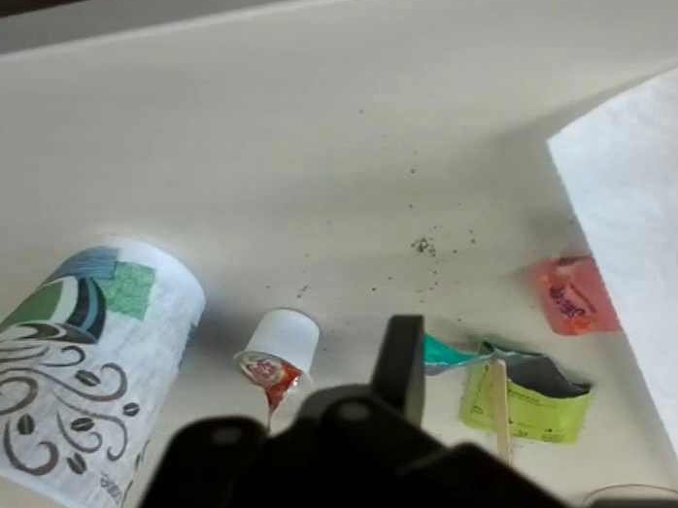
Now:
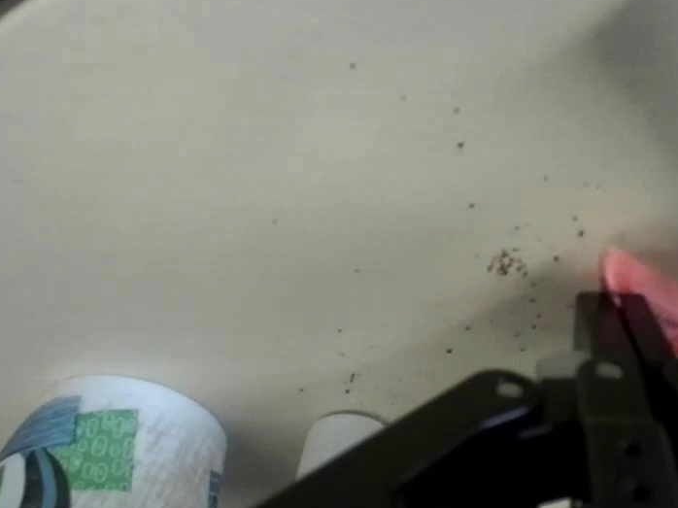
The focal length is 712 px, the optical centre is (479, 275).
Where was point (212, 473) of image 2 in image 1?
[192, 325]
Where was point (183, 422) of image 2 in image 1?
[182, 285]
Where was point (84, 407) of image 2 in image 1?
[120, 257]
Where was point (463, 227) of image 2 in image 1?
[402, 217]
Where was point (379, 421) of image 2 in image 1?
[315, 323]
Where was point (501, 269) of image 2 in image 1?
[419, 248]
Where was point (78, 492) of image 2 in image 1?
[111, 312]
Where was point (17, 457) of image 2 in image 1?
[73, 279]
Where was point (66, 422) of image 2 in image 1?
[108, 264]
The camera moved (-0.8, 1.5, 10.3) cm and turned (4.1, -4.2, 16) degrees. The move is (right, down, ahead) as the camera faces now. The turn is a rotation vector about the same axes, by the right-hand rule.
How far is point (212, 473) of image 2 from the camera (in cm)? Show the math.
In image 1: (192, 325)
Lens distortion: small
Without the rotation = (192, 325) rotated by (-4.1, 4.2, -16) degrees = (279, 443)
Disparity in x = 279 - 212 = 67 px
Pixels from centre = 279 - 479 = -200 px
Depth = (focal length · move right - pixels from centre · move ahead) / disparity = (712 · (-0.8) - (-200) · 10.3) / 67 = (-569.6 - (-2060)) / 67 = 1490.4 / 67 = 22.2 cm
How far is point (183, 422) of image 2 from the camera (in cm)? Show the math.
In image 1: (182, 285)
Lens distortion: small
Without the rotation = (182, 285) rotated by (-4.1, 4.2, -16) degrees = (260, 407)
Disparity in x = 260 - 183 = 77 px
Pixels from centre = 260 - 479 = -219 px
Depth = (focal length · move right - pixels from centre · move ahead) / disparity = (712 · (-0.8) - (-219) · 10.3) / 77 = (-569.6 - (-2255.7)) / 77 = 1686.1 / 77 = 21.9 cm
